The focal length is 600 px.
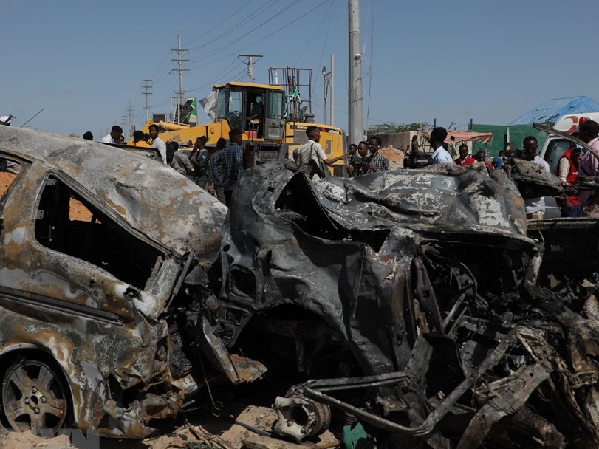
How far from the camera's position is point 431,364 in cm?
327

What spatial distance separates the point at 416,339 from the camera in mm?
3177

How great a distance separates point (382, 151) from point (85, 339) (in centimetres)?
2392

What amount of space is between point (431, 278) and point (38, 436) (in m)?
2.63

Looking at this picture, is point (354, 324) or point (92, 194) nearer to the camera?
point (354, 324)

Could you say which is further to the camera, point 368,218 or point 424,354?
point 368,218

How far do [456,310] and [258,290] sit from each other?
120 centimetres

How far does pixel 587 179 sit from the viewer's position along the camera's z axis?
170 inches

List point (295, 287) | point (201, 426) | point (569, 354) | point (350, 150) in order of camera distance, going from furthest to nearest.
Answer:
1. point (350, 150)
2. point (201, 426)
3. point (295, 287)
4. point (569, 354)

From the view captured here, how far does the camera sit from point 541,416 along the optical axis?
2891 millimetres

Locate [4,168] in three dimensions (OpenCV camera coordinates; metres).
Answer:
(-2.30, -0.45, 4.90)

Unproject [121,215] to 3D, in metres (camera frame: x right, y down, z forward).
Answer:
(-1.16, -0.06, 4.05)

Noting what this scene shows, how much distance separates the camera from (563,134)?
14.8 ft

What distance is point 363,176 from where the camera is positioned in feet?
14.7

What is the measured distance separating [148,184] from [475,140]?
2313 cm

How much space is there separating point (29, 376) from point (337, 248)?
2.12 m

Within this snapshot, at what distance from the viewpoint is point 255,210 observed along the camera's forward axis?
3.84 metres

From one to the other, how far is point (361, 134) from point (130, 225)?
38.1 ft

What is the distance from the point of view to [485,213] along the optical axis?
3.63 m

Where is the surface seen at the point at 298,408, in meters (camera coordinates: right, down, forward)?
(0.00, 1.17, 3.86)

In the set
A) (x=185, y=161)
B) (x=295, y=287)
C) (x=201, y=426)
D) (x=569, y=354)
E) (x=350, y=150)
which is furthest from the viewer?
(x=350, y=150)

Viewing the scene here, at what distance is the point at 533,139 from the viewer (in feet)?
25.7
